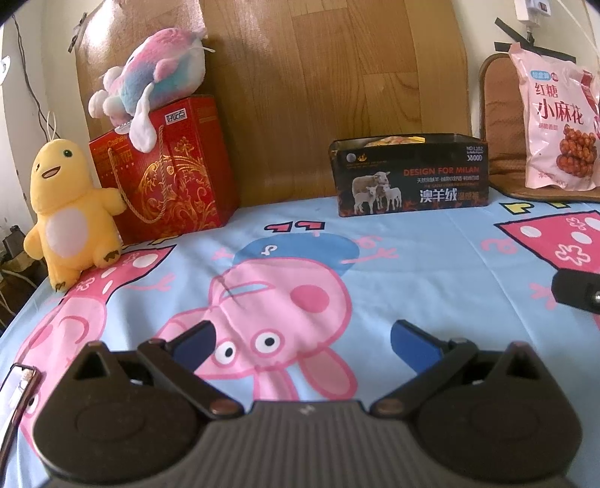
how far is it the surface at [198, 306] to the surface at [487, 341]

Around 21.1cm.

Could you work out the distance between the surface at [319, 73] and the black box at pixel [411, 182]? It may not be in the frame, in which case answer N/A.

It comes to 22.0cm.

Find a red gift bag and give the pixel. It may not be in the frame, in which case answer N/A.

[169, 173]

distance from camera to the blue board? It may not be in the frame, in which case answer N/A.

N/A

Point to the pastel plush, then give the depth in cm. It may not be in the frame, in which case answer N/A.

[154, 79], 25.3cm

Work out how far the surface at [229, 308] is from the camera's viewpoint.

Estimated at 20.8cm.

Locate a wooden board with one point. It may not be in the frame, in which case answer N/A.

[326, 86]

